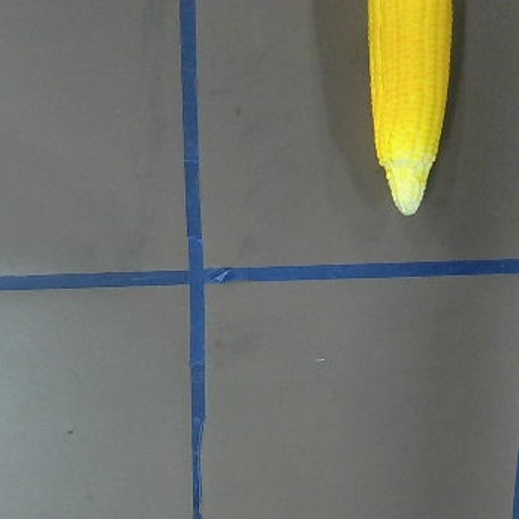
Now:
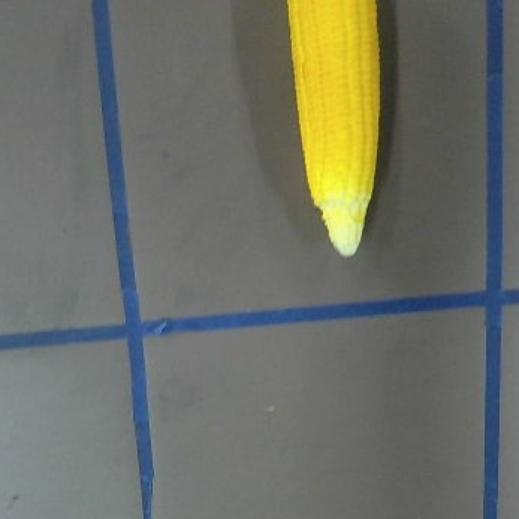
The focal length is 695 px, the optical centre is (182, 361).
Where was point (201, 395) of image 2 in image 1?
[255, 343]
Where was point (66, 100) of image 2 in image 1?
[149, 50]
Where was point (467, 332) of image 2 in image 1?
[513, 297]
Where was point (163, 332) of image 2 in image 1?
[224, 280]
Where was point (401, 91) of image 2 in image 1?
[467, 61]
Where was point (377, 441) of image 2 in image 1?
[419, 398]
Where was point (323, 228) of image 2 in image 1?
[386, 187]
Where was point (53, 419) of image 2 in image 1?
[112, 359]
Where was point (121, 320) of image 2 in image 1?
[185, 266]
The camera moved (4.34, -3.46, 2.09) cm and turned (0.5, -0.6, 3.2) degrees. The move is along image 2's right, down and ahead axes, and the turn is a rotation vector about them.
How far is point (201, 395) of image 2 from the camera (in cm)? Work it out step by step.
Same point in image 1: (255, 343)
Lens distortion: small
Without the rotation = (255, 343) rotated by (-0.5, 0.6, -3.2) degrees = (261, 345)
Parallax in x = 261 − 201 = 60 px
Pixels from centre = 261 − 182 = 79 px
Depth = (focal length × move right − pixels from centre × move ahead) / parallax = (695 × 4.34 − 79 × 2.09) / 60 = (3016.3 − 165.11) / 60 = 2851.19 / 60 = 47.5 cm
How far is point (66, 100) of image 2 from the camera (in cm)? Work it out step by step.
Same point in image 1: (149, 50)
Lens distortion: small
Without the rotation = (149, 50) rotated by (-0.5, 0.6, -3.2) degrees = (139, 60)
Parallax in x = 139 − 66 = 73 px
Pixels from centre = 139 − 182 = -43 px
Depth = (focal length × move right − pixels from centre × move ahead) / parallax = (695 × 4.34 − (-43) × 2.09) / 73 = (3016.3 − (-89.87)) / 73 = 3106.17 / 73 = 42.6 cm
